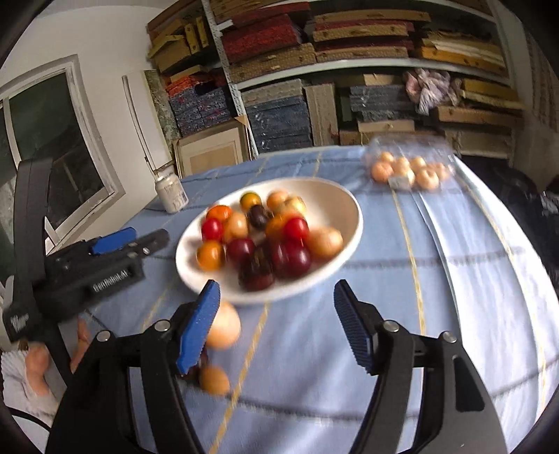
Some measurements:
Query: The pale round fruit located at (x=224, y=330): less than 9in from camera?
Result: yes
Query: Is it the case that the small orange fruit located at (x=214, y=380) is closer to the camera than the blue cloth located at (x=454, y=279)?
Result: yes
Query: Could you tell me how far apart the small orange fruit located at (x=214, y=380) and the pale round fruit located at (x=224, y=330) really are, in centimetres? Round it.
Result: The distance is about 5cm.
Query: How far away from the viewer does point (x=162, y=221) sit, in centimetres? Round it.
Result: Around 47cm.
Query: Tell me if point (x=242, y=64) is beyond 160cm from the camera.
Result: no
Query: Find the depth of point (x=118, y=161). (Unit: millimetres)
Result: 1108mm, roughly.
